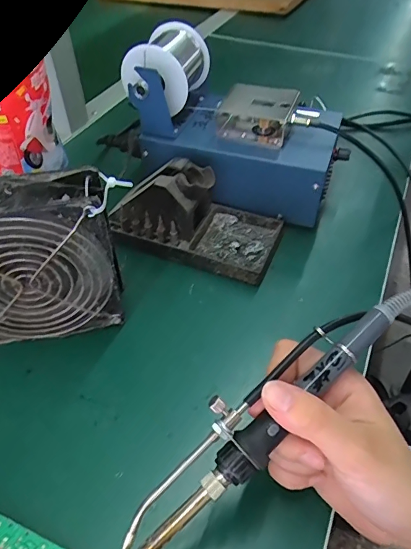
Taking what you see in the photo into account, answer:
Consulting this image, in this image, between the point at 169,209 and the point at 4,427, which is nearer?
the point at 4,427

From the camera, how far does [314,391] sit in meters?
0.224

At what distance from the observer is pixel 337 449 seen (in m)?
0.209

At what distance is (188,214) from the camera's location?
37.3cm

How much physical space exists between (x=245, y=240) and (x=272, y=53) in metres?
0.463

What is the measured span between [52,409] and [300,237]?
0.264 metres

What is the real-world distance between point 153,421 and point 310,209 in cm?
23.7

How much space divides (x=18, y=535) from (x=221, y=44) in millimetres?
773

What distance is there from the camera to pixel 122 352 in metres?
0.328

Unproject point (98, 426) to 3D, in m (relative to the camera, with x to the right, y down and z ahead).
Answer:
(-0.071, 0.101, 0.289)

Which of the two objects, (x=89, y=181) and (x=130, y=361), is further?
(x=130, y=361)

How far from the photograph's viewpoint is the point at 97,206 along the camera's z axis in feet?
0.875

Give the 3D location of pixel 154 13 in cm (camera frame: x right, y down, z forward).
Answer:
(-11.6, -59.3, 99.2)

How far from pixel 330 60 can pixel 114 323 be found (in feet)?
1.944

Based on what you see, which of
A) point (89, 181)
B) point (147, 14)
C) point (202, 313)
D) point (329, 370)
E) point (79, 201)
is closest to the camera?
point (329, 370)

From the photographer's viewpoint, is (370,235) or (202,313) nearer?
(202,313)

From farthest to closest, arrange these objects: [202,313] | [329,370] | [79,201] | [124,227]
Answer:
[124,227] > [202,313] > [79,201] > [329,370]

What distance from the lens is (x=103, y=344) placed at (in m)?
0.332

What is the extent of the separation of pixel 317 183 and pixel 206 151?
4.11 inches

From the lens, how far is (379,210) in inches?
17.47

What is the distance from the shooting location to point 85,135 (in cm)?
60.8

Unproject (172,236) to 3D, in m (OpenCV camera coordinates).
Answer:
(-0.029, -0.034, 0.385)

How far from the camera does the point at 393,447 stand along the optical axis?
21.7 centimetres
